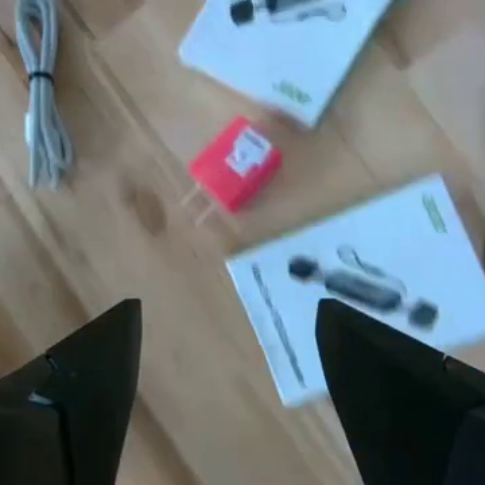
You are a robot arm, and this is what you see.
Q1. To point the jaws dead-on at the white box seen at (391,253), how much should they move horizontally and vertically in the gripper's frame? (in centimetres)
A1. right: 8.8 / down: 2.4

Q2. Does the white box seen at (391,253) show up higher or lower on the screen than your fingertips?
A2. higher

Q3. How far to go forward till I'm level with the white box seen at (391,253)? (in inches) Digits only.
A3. 4.4

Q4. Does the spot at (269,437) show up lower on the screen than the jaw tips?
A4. yes

